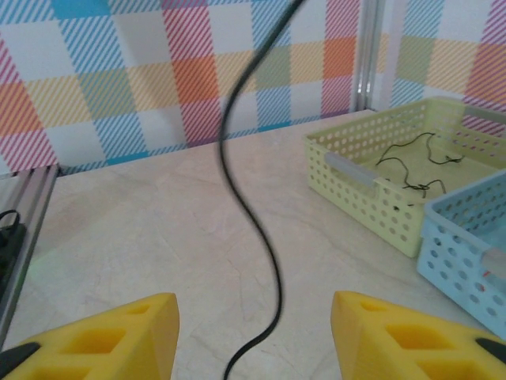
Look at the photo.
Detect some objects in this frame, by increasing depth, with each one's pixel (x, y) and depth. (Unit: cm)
light blue plastic basket: [462, 226]; 32.8 cm
light green plastic basket: [341, 160]; 37.1 cm
thin black cord: [421, 187]; 45.0 cm

